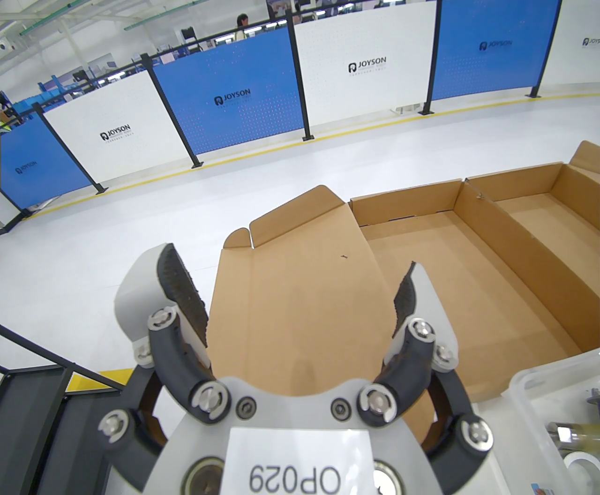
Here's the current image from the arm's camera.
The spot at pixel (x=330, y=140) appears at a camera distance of 251cm.
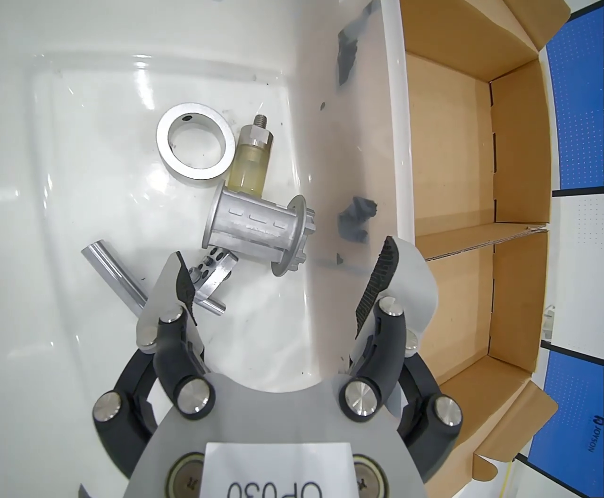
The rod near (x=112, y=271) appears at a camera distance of 14cm.
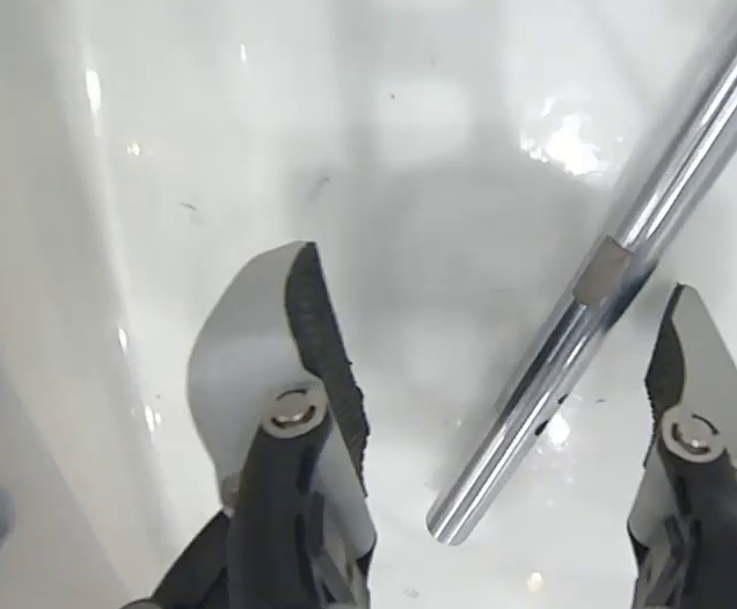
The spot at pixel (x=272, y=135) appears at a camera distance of 12cm.
